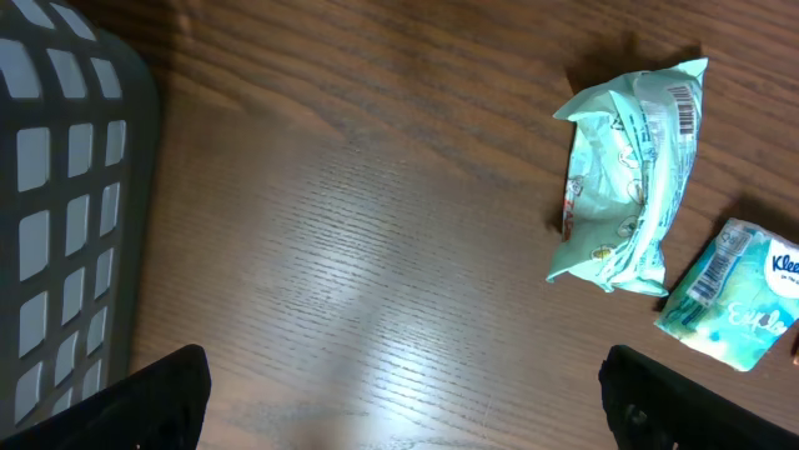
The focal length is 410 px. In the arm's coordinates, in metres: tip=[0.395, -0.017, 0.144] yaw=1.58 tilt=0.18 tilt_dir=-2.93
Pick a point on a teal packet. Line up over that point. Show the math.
Teal packet: pixel (637, 114)
Where the gripper would land: (411, 212)
Offset right in the picture ≈ 0.103 m
Offset up in the picture ≈ 0.058 m
Picture right, in the arm's axes = (cos(yaw), sin(yaw)) = (cos(1.58), sin(1.58)) = (-0.009, 1.000)
Picture up, in the arm's axes = (-sin(yaw), cos(yaw)) = (-1.000, -0.009)
Move = offset right × picture right + offset up × picture up = 0.103 × (-0.009, 1.000) + 0.058 × (-1.000, -0.009) = (-0.059, 0.102) m
Target = tip + move = (0.395, -0.017) + (-0.059, 0.102) = (0.336, 0.085) m
Length of the move = √((-0.059)² + 0.102²) = 0.118 m
Lined up to begin with (within 0.02 m)? 0.118 ≥ 0.02, so no
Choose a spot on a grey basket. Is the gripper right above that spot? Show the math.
Grey basket: pixel (79, 100)
Where the gripper would land: (411, 212)
Offset right in the picture ≈ -0.131 m
Offset up in the picture ≈ 0.061 m
Picture right, in the arm's axes = (cos(yaw), sin(yaw)) = (cos(1.58), sin(1.58)) = (-0.009, 1.000)
Picture up, in the arm's axes = (-sin(yaw), cos(yaw)) = (-1.000, -0.009)
Move = offset right × picture right + offset up × picture up = -0.131 × (-0.009, 1.000) + 0.061 × (-1.000, -0.009) = (-0.060, -0.132) m
Target = tip + move = (0.395, -0.017) + (-0.060, -0.132) = (0.335, -0.149) m
Length of the move = √((-0.060)² + (-0.132)²) = 0.145 m
Lined up (within 0.02 m)? 0.145 ≥ 0.02, so no
